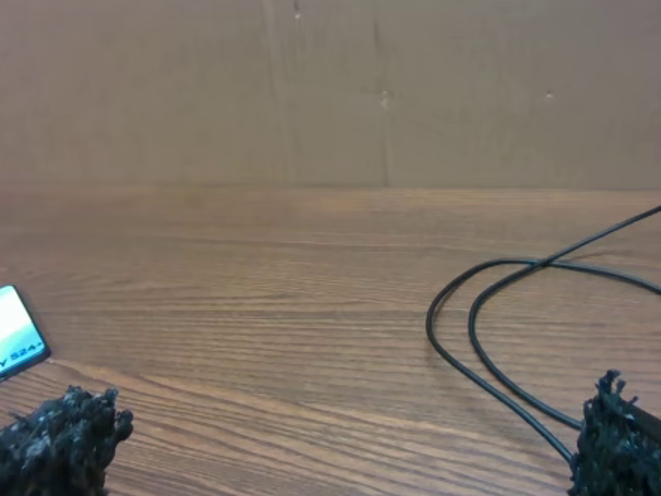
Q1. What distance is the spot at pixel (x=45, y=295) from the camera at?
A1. 53.2 cm

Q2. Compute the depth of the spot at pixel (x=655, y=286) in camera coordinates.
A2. 38.7 cm

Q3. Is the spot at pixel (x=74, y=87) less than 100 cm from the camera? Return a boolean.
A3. true

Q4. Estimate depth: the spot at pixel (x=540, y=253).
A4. 45.7 cm

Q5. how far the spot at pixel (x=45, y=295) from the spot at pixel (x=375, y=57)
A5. 45.6 cm

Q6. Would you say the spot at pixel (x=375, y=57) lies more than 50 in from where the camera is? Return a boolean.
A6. false

